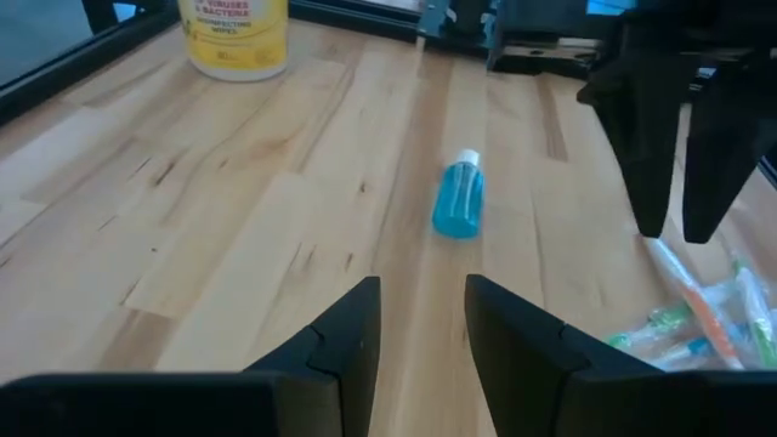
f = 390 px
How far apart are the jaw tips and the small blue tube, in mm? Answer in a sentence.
From the end effector fingertips to the small blue tube it is 204 millimeters.
